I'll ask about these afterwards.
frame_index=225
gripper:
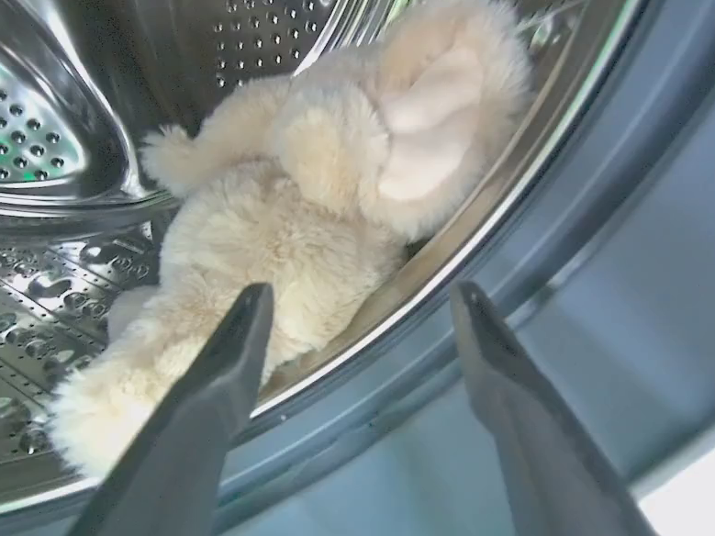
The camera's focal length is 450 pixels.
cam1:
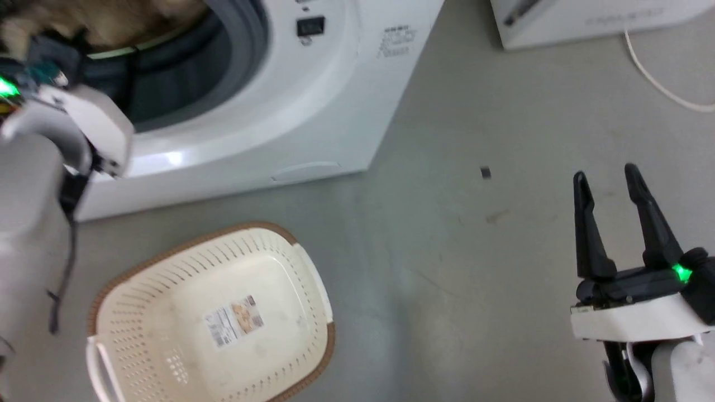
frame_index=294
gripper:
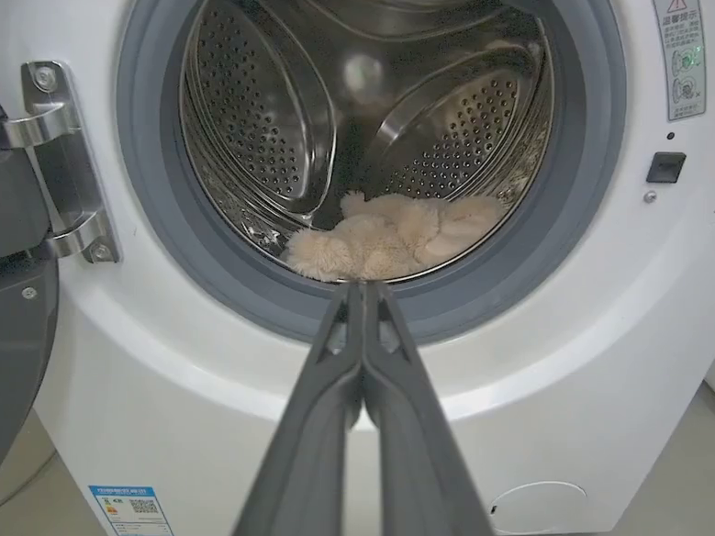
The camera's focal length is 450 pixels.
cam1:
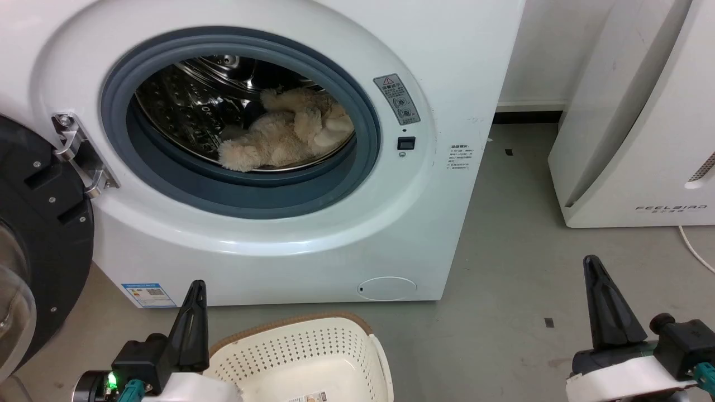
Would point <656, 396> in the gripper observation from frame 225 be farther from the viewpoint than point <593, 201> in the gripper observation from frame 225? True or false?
False.
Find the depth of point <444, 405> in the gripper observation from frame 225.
About 16.6 cm.
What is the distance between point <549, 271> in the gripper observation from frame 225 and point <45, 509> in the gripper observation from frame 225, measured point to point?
About 19.0 cm.
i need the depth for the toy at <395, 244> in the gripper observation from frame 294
About 50.7 cm.
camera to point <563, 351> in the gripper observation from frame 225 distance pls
About 14.9 cm.
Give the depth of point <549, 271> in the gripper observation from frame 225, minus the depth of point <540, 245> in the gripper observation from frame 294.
-18.3 cm.
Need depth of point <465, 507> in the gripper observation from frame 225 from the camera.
About 14.2 cm.
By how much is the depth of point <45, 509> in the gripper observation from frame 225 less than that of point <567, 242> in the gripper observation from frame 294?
19.5 cm.
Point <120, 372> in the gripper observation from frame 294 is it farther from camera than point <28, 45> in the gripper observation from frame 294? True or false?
True.
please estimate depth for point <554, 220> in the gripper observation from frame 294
About 33.6 cm.
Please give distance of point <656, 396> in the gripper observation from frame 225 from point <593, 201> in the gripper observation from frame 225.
About 6.6 cm.
